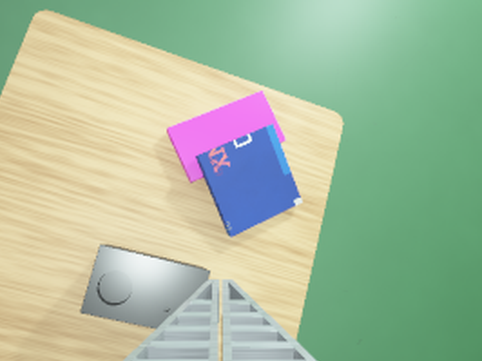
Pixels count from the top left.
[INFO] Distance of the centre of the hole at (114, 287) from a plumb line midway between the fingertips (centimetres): 5.2
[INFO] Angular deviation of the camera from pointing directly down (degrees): 17
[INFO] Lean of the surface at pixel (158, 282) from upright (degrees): 90
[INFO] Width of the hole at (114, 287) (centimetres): 2.7
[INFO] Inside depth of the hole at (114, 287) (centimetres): 1.1
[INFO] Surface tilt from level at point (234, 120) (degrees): 0
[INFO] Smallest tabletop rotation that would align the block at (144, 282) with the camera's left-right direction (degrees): 13
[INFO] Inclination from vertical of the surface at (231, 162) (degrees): 79
